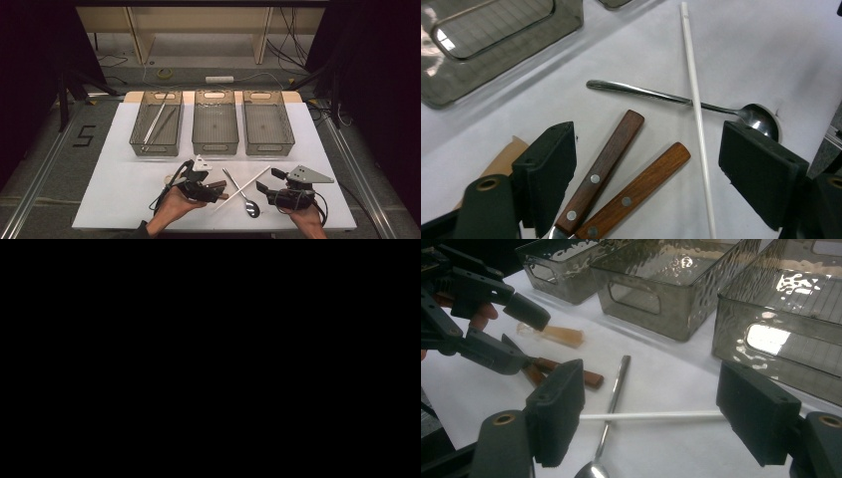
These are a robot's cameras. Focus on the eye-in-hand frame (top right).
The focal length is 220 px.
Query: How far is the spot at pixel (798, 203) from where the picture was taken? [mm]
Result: 64
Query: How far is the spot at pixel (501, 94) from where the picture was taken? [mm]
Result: 174
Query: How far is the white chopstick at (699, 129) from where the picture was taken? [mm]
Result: 185
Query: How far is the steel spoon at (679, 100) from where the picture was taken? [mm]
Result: 187
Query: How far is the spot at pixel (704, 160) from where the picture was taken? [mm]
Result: 173
